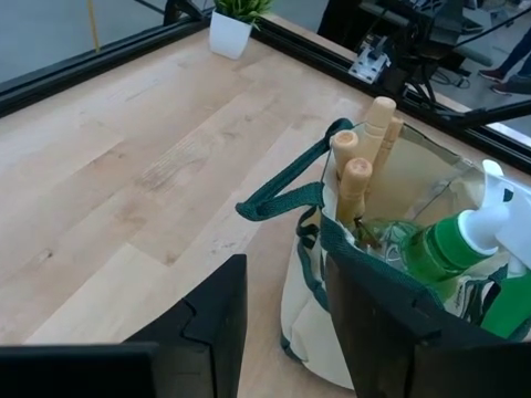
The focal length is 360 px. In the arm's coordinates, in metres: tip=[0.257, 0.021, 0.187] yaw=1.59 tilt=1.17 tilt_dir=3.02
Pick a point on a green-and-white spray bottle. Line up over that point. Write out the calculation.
Green-and-white spray bottle: pixel (513, 243)
Going straight down, the gripper lands: below the picture
Offset right in the picture ≈ 0.129 m
Offset up in the picture ≈ 0.048 m
Picture right, in the arm's axes = (cos(yaw), sin(yaw)) = (cos(1.59), sin(1.59)) = (-0.019, 1.000)
Picture up, in the arm's axes = (-sin(yaw), cos(yaw)) = (-1.000, -0.019)
Move = offset right × picture right + offset up × picture up = 0.129 × (-0.019, 1.000) + 0.048 × (-1.000, -0.019) = (-0.050, 0.128) m
Target = tip + move = (0.257, 0.021) + (-0.050, 0.128) = (0.207, 0.149) m
Length of the move = √((-0.050)² + 0.128²) = 0.137 m
Lined up before the move (within 0.02 m)? 0.137 ≥ 0.02, so no
